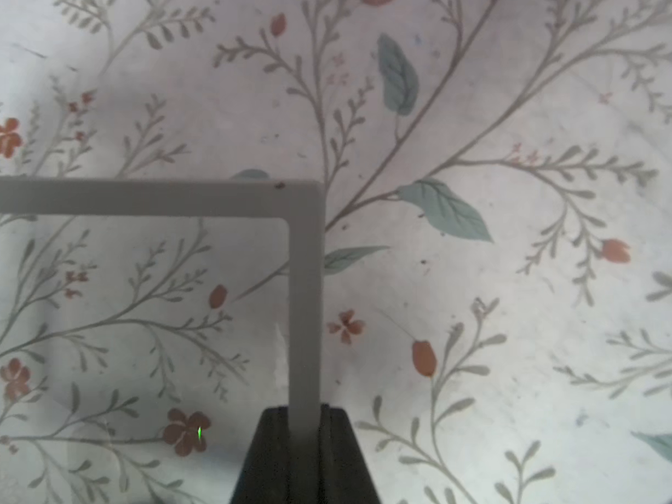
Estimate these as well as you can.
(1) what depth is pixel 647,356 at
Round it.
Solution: 12 centimetres
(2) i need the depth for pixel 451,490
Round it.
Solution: 13 centimetres
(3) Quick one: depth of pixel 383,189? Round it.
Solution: 12 centimetres
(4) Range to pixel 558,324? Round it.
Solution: 12 centimetres
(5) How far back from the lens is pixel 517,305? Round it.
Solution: 12 centimetres
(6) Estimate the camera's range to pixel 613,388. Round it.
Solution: 12 centimetres
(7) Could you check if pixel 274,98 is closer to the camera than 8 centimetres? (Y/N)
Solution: N
